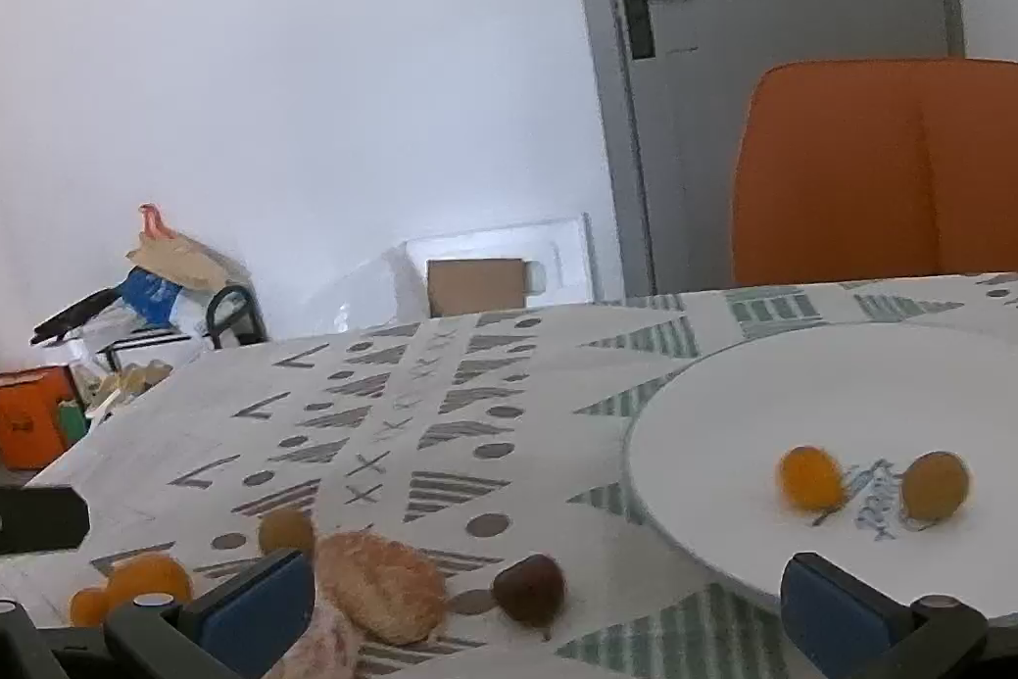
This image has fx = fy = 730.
### If the image is read out row by row starting from the top, is the brown fruit @ column 528, row 589 reached after the yellowish kiwi?
yes

### Horizontally in the camera view, the space between the brown fruit @ column 528, row 589 and the yellowish kiwi lies on which side of the brown fruit @ column 528, row 589, left or right?
right

### To find the yellowish kiwi in the image after spotting the brown fruit @ column 528, row 589, should I look right or left?
right

### Would rotating the camera to the left push the white plate @ column 1013, row 411 further from the centre of view?
yes

